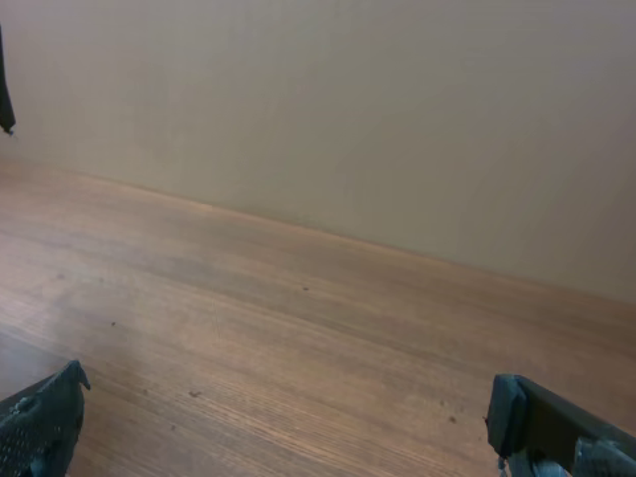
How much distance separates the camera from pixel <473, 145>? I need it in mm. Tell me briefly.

The depth of pixel <473, 145> is 559mm.

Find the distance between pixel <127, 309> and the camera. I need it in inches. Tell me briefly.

The camera is separated from pixel <127, 309> by 17in.

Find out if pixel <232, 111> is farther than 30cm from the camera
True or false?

true

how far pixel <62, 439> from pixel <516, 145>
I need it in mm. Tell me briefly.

Going straight from pixel <62, 439> to pixel <516, 145> covers 569mm.

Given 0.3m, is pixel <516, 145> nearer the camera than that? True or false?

false

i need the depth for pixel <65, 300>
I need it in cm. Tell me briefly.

From where the picture was taken, pixel <65, 300> is about 42cm away.

